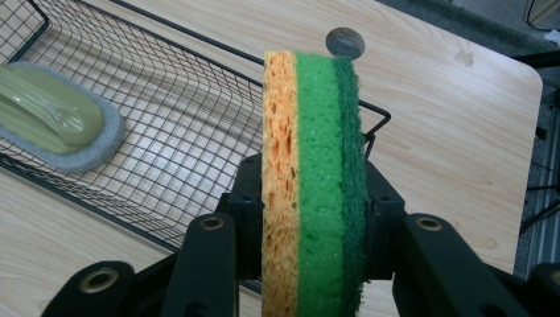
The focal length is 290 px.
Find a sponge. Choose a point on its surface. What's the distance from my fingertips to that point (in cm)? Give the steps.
Where the fingertips would meet: at (301, 180), depth ≈ 11.2 cm
Sponge: at (313, 175), depth ≈ 7.6 cm
Ahead = object depth − fingertip depth = 7.6 − 11.2 = -3.6 cm
Right of the fingertips ≈ 0.0 cm
Down from the fingertips ≈ -0.4 cm
Total distance = √(ahead² + right² + down²) = √((-3.6)² + 0.0² + (-0.4)²) = 3.6 cm
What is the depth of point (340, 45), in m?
0.355
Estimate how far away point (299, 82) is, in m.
0.084
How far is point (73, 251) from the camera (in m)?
0.258
